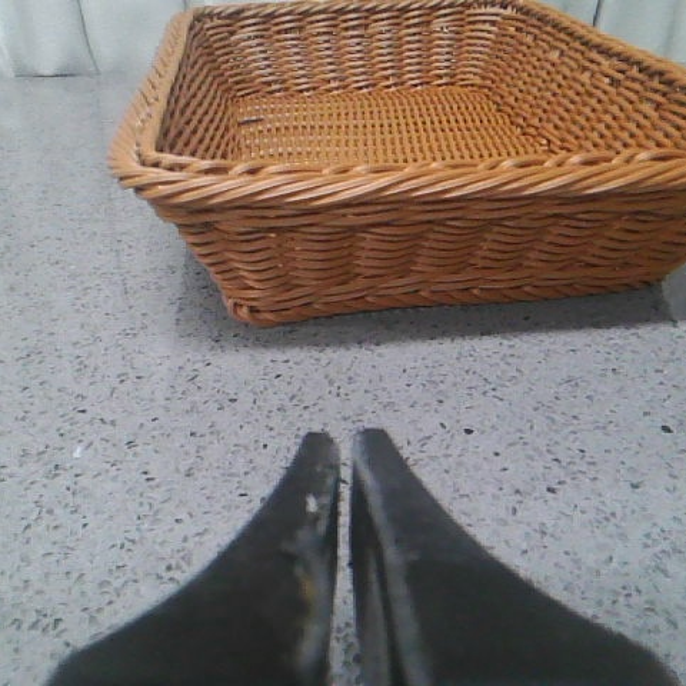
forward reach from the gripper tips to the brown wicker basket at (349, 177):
10.9 cm
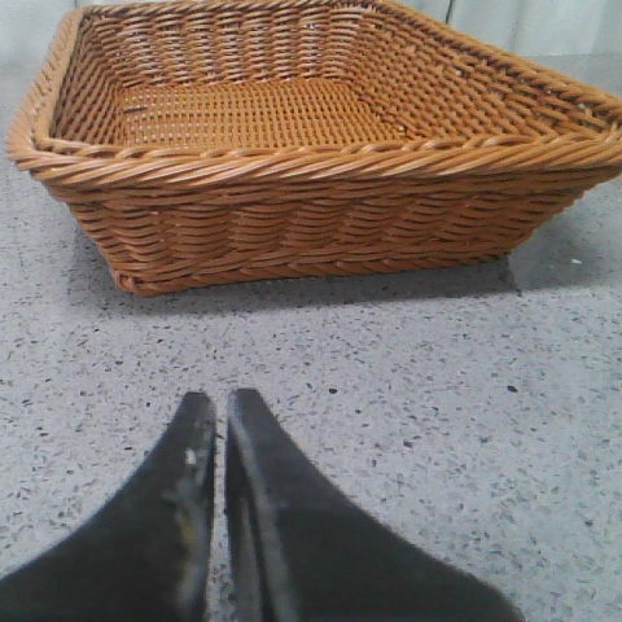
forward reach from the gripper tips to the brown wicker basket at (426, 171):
11.2 cm
